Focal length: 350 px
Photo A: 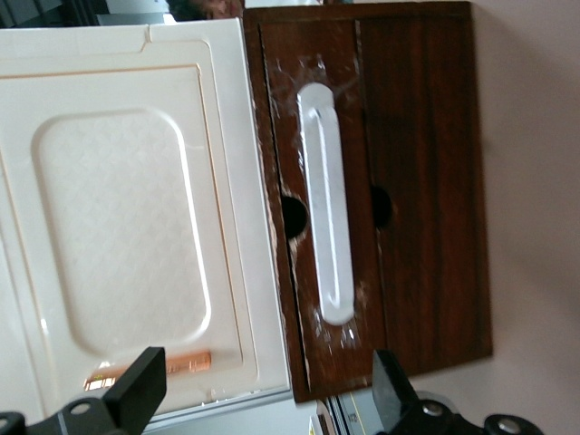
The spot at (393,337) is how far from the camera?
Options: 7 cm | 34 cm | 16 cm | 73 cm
34 cm
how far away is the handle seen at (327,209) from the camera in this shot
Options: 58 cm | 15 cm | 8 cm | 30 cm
30 cm
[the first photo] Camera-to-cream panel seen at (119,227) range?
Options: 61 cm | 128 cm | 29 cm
29 cm
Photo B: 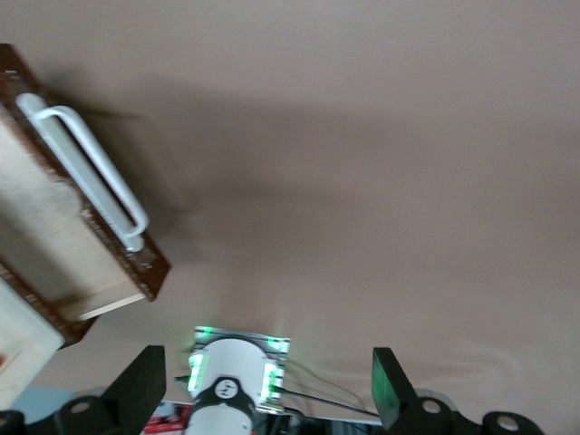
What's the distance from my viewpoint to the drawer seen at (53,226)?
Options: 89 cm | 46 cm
46 cm
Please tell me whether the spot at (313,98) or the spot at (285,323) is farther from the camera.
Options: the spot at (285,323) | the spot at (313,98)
the spot at (285,323)
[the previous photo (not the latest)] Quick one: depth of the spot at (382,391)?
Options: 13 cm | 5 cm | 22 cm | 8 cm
13 cm
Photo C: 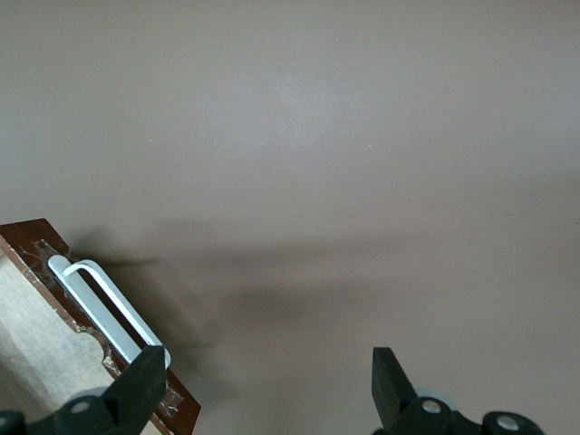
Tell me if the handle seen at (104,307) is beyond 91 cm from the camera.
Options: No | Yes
No
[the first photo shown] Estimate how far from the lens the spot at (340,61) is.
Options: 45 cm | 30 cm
30 cm
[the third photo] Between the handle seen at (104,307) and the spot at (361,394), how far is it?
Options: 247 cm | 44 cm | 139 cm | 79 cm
44 cm
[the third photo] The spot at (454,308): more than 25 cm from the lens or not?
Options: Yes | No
Yes
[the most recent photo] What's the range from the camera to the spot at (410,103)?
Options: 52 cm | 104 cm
52 cm
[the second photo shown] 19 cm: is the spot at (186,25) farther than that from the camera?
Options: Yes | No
Yes
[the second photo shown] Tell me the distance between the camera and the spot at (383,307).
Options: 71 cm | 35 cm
71 cm
